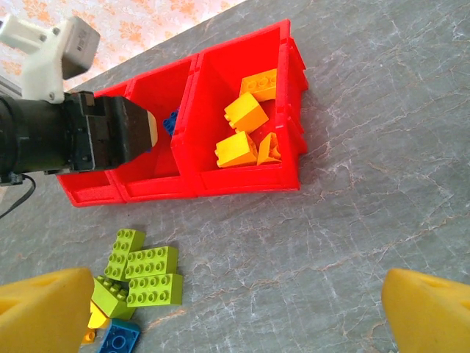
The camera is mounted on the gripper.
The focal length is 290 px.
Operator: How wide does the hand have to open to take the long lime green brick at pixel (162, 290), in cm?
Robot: 3.0 cm.
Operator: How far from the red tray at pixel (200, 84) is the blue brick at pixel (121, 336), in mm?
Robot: 295 mm.
